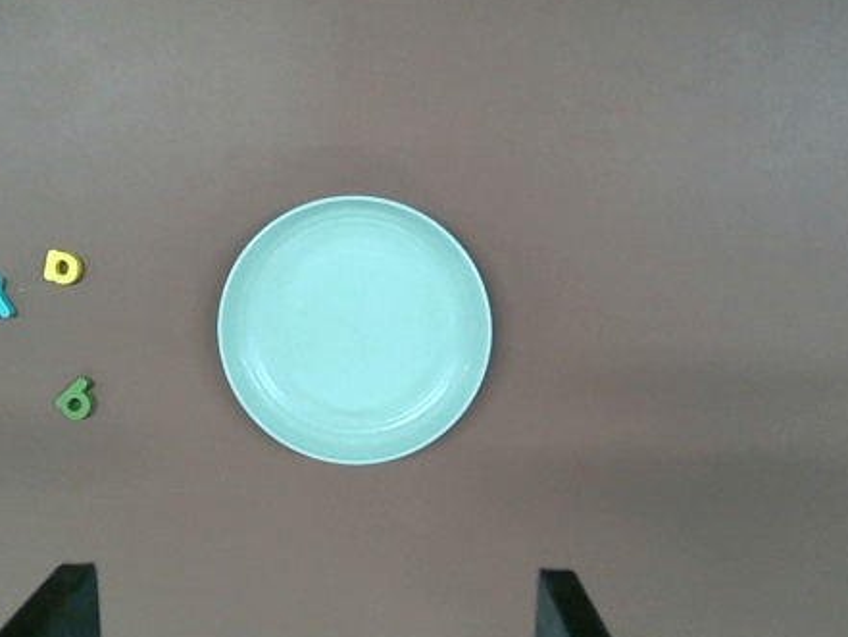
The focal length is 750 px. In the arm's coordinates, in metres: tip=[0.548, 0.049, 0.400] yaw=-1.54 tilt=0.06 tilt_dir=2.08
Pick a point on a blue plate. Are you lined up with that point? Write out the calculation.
Blue plate: pixel (354, 306)
Spot straight below the gripper: (382, 318)
Gap right in the image ~ -0.021 m
Gap up in the image ~ 0.009 m
Image right, in the arm's axes = (cos(yaw), sin(yaw)) = (cos(-1.54), sin(-1.54)) = (0.031, -1.000)
Image up, in the arm's axes = (-sin(yaw), cos(yaw)) = (1.000, 0.031)
Move = gap right * image right + gap up * image up = -0.021 * (0.031, -1.000) + 0.009 * (1.000, 0.031) = (0.008, 0.021) m
Target = tip + move = (0.548, 0.049) + (0.008, 0.021) = (0.556, 0.070) m
Length of the move = sqrt(0.008**2 + 0.021**2) = 0.022 m
Lined up (within 0.02 m)? 0.022 >= 0.02, so no
